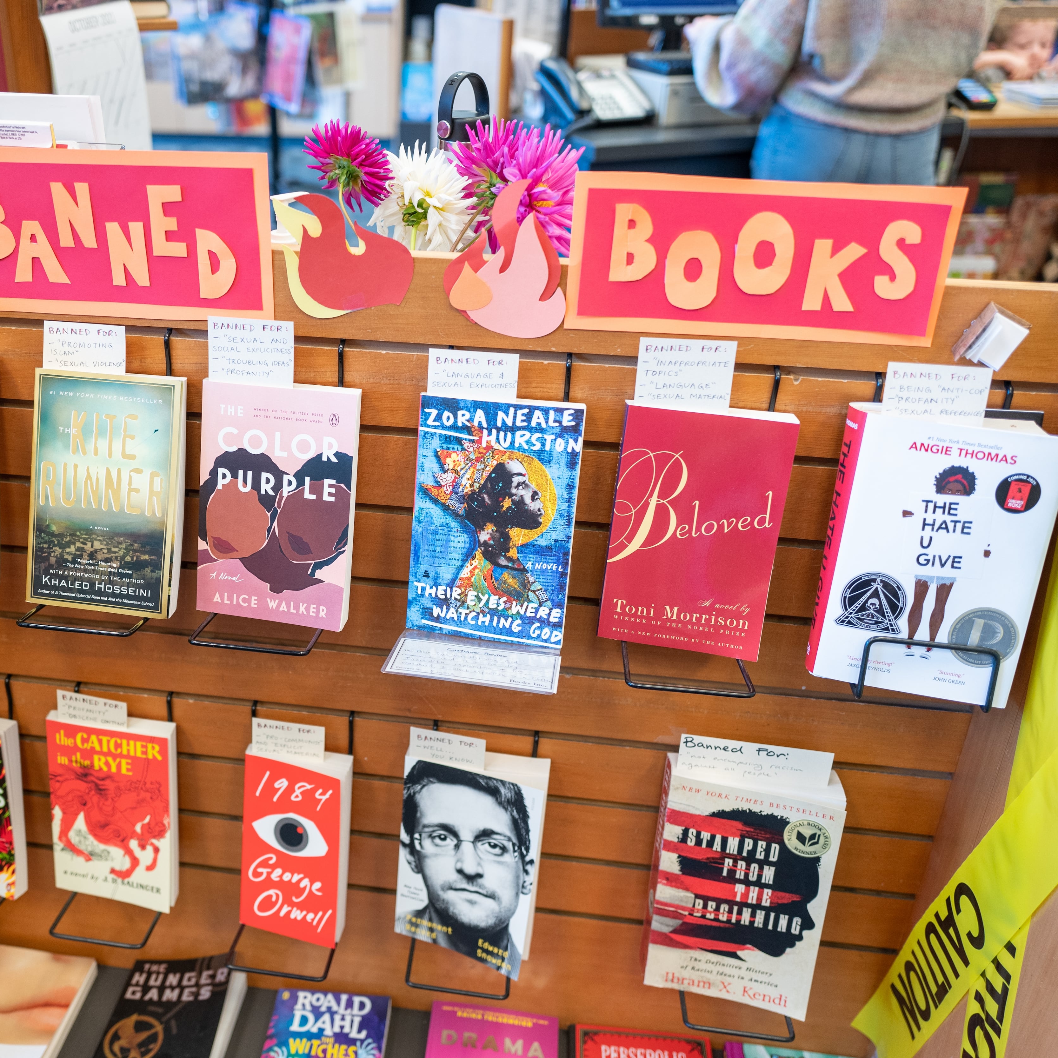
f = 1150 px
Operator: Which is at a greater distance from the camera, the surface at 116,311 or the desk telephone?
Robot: It would be the desk telephone.
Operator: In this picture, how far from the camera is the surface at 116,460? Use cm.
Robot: Somewhere near 92.0 cm.
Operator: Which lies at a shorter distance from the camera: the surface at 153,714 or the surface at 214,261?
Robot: Should be the surface at 214,261.
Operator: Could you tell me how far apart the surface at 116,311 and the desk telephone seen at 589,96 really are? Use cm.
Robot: About 166.7 cm.
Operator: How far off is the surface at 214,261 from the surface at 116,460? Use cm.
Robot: Roughly 17.5 cm in a straight line.
